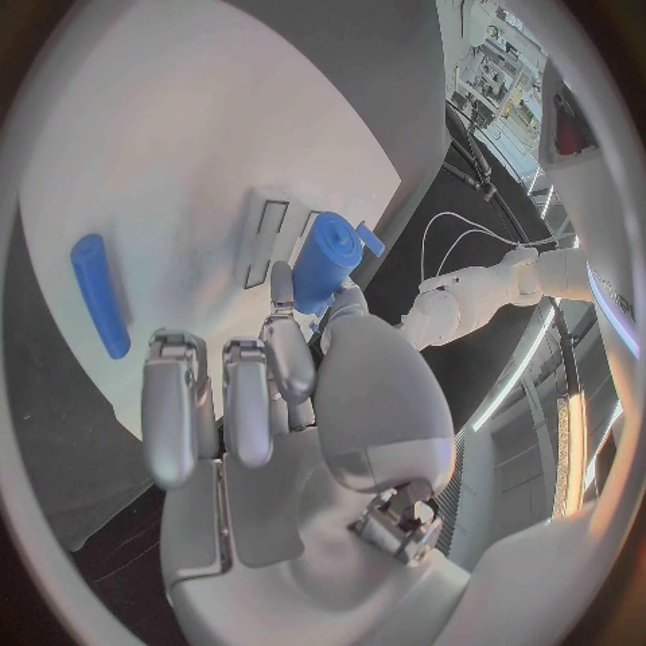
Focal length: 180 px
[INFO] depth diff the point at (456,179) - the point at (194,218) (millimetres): 397
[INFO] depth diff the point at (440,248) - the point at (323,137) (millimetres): 456
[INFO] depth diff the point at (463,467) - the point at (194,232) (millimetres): 1155
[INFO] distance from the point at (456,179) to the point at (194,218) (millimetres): 794
